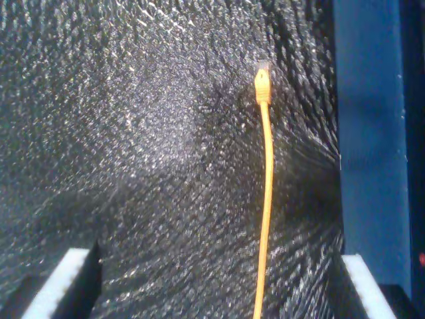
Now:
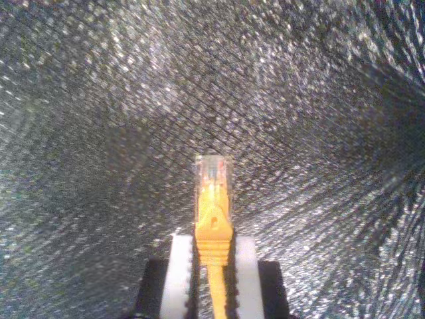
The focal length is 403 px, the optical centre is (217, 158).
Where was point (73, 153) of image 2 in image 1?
out of view
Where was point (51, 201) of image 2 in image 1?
out of view
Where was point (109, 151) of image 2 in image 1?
[22, 182]
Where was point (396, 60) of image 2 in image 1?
[307, 124]
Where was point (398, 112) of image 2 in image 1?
[307, 173]
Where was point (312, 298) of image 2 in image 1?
out of view
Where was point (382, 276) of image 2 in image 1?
out of view
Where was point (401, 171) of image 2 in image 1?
[308, 230]
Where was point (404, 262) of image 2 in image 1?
out of view
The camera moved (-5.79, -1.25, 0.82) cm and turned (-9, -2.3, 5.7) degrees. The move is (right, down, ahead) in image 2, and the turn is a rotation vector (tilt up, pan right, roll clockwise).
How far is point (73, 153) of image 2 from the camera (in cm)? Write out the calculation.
Match in image 1: out of view, so can't triangulate
Estimated depth ≈ 33.7 cm
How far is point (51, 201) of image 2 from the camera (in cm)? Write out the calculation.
Match in image 1: out of view, so can't triangulate
Estimated depth ≈ 34.3 cm
